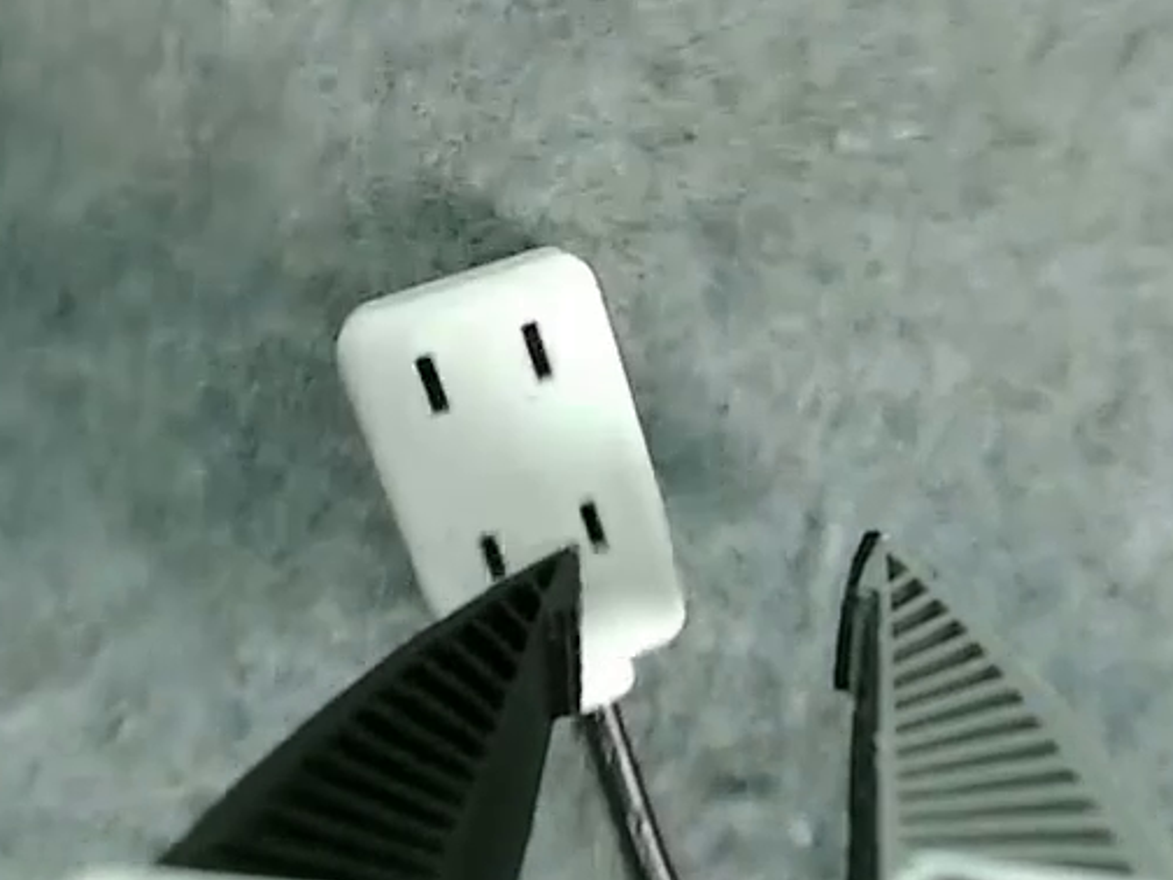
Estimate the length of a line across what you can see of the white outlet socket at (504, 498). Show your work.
Physical size ≈ 3.1 cm
Endpoints: (400, 531), (647, 453)
Size in the image = √((647 - 400)² + (531 - 453)²) = 259 px
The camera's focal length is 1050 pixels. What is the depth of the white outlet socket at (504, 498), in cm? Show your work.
Depth = focal length · physical size / size in the image = 1050 · 3.1 / 259 = 12.6 cm
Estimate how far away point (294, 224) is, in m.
0.134
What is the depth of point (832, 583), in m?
0.144
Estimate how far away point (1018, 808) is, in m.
0.085
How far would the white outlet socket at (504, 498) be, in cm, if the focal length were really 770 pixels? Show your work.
Depth = focal length · physical size / size in the image = 770 · 3.1 / 259 = 9.2 cm
